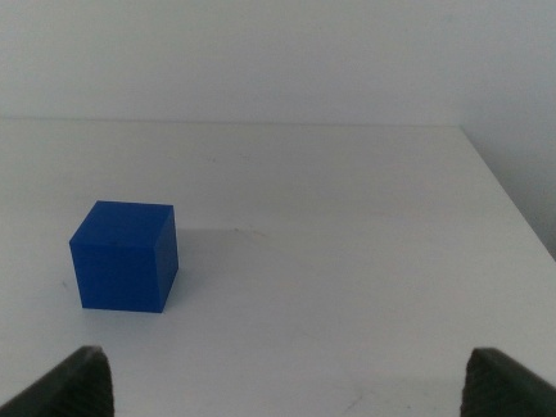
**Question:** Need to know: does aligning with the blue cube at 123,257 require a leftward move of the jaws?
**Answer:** yes

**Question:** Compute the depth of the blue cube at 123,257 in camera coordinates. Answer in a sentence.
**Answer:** The distance between the lens and the blue cube at 123,257 is 33.8 cm.

